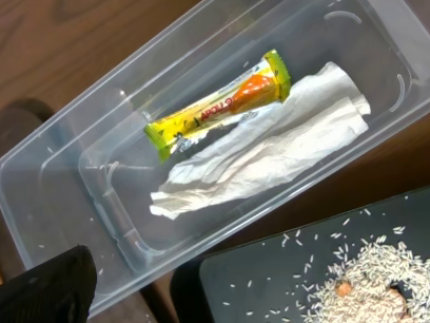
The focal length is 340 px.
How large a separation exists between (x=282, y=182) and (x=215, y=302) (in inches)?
5.30

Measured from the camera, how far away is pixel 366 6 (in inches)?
10.63

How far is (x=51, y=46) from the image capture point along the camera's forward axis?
15.35 inches

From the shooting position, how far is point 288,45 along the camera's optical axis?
29.6 centimetres

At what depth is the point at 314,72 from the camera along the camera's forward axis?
288mm

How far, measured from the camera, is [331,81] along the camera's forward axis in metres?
0.267

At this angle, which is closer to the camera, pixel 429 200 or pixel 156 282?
pixel 429 200

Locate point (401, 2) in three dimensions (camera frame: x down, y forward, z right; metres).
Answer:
(-0.105, 0.207, 0.122)

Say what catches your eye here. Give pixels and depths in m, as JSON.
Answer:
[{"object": "foil sachet", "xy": [220, 107], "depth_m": 0.292}]

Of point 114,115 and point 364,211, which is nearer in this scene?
point 364,211

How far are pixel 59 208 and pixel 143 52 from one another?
0.152m

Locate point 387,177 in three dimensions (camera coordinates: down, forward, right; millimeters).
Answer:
(14, 273, 146)

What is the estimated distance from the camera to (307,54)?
0.953 ft

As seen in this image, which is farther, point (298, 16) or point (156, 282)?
point (156, 282)

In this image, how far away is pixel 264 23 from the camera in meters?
0.299

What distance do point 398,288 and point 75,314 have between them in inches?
10.27

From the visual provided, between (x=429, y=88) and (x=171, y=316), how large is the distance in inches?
12.13

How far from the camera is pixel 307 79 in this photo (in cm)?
27.5
